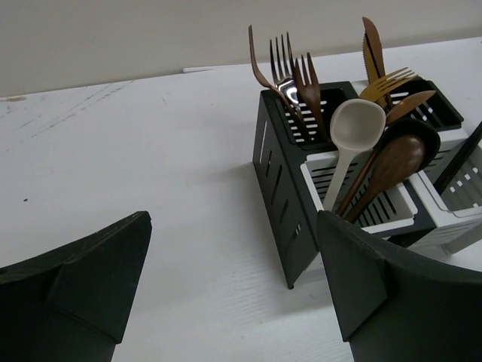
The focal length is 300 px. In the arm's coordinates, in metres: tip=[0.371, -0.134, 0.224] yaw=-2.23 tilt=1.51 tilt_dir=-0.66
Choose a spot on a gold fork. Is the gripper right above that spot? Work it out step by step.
Gold fork: pixel (392, 81)
Where the gripper would land: (229, 312)
Error right in the picture: about 0.156 m
Error up in the picture: about 0.179 m
Picture right, in the arm's axes = (cos(yaw), sin(yaw)) = (cos(-2.23), sin(-2.23)) = (-0.612, -0.790)
Picture up, in the arm's axes = (-sin(yaw), cos(yaw)) = (0.790, -0.612)
Move = error right * picture right + error up * picture up = 0.156 * (-0.612, -0.790) + 0.179 * (0.790, -0.612) = (0.046, -0.233) m
Target = tip + move = (0.371, -0.134) + (0.046, -0.233) = (0.417, -0.367) m
Distance to move = sqrt(0.046^2 + (-0.233)^2) = 0.237 m
Lined up (within 0.02 m)? 0.237 >= 0.02, so no
